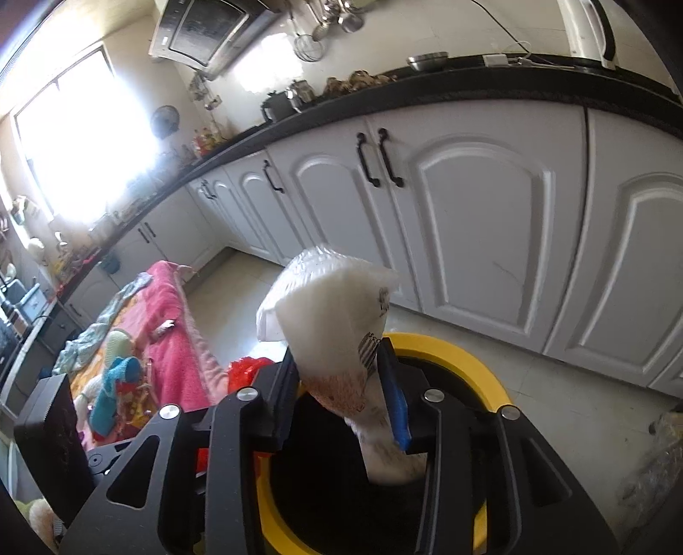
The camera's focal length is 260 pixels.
Q: I need to know: is the surface at (x=425, y=401) nearer the camera than the surface at (x=422, y=194) is? Return a boolean.
A: True
Q: How far is the surface at (x=419, y=159) from where the picture was taken?
A: It's 43 centimeters away.
Q: What depth does the camera see the surface at (x=337, y=173) at?
A: I'd estimate 60 centimeters.
Q: Distance of the surface at (x=212, y=365) from the lens?
A: Its depth is about 31 centimeters.
Q: Is the distance from the camera to the surface at (x=217, y=160) greater than the distance to the surface at (x=139, y=377)? Return a boolean.
A: True
Q: How far apart are the surface at (x=425, y=401) and the surface at (x=212, y=365) in real space, point to point?
A: The distance is about 32 centimeters.
